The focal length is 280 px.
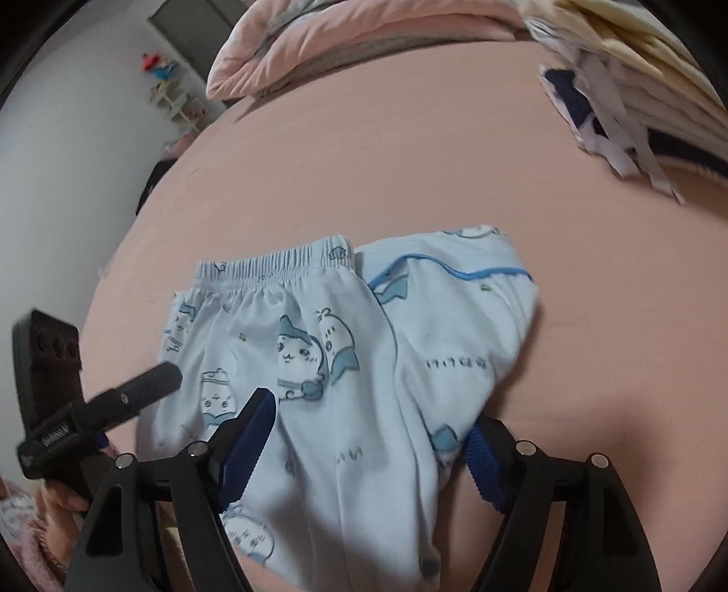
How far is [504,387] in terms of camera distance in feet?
0.348

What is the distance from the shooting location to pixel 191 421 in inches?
5.90

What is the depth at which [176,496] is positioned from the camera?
0.049 m

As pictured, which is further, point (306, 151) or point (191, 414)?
point (306, 151)

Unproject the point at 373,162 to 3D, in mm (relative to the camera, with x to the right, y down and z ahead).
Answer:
(9, -129, 216)

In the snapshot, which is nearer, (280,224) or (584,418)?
(584,418)

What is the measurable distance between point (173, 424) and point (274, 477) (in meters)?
0.101

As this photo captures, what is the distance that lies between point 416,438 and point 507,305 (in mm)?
62

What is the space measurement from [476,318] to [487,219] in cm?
7.9

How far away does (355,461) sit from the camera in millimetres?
92

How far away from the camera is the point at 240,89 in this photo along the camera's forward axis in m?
0.548

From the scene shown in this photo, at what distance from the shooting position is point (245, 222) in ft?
0.833

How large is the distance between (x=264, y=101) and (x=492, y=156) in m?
0.780

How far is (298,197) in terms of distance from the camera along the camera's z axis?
23.4 centimetres

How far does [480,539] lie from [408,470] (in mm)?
50

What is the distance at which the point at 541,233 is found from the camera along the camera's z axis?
129 millimetres

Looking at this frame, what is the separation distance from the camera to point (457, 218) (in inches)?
6.11

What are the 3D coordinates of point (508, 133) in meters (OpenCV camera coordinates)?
(0.122, -0.150, 0.176)

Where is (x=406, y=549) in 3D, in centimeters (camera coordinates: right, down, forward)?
(1.5, 8.4, 7.3)

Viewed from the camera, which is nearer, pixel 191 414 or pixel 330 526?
pixel 330 526

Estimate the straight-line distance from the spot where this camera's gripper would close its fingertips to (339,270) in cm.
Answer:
6.0

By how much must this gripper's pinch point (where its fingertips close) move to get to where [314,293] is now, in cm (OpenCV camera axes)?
(-2.4, -4.6, 0.4)

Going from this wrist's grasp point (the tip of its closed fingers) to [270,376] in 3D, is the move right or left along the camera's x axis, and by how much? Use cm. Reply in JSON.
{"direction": "left", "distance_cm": 4.8}

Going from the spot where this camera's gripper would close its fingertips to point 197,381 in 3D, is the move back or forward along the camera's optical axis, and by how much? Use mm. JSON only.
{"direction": "forward", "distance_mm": 30}

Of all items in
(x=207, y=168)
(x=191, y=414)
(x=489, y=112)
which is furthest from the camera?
(x=207, y=168)

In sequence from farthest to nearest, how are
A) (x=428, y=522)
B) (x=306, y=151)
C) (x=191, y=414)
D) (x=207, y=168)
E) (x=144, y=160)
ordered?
(x=144, y=160) → (x=207, y=168) → (x=306, y=151) → (x=191, y=414) → (x=428, y=522)

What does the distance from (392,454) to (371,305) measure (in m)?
0.062
